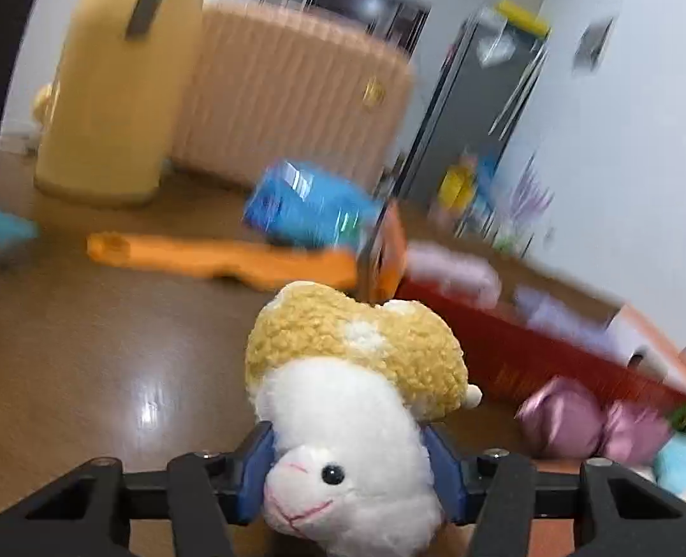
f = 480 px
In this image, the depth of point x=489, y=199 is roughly 99.1 in.
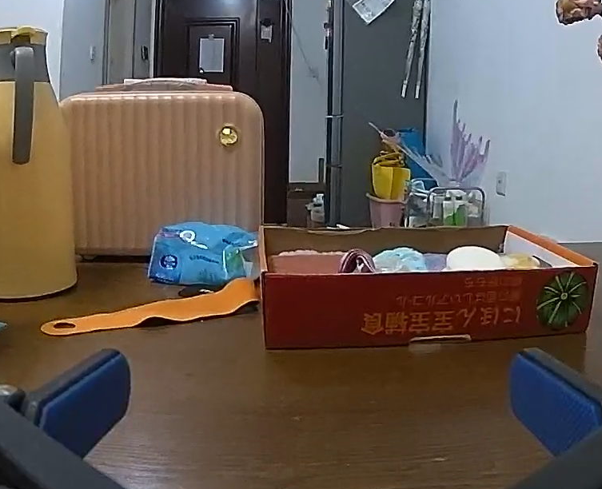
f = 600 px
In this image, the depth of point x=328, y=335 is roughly 20.8 in.
